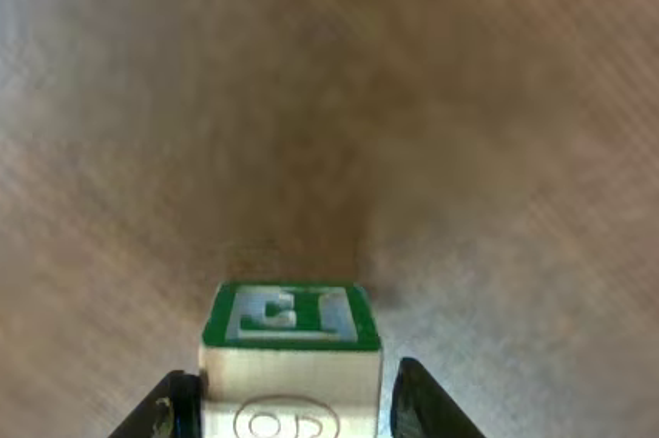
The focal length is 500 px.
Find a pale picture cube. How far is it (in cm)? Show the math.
Pixel: (290, 349)
Endpoints: (206, 389), (378, 389)
Size in pixels = 378 − 206 = 172 px
Real size ≈ 2.9 cm
Distance = focal length × real size ÷ size in pixels = 500 × 2.9 ÷ 172 = 8.4 cm
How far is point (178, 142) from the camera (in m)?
0.104
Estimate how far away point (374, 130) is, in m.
0.102
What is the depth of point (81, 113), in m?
0.103
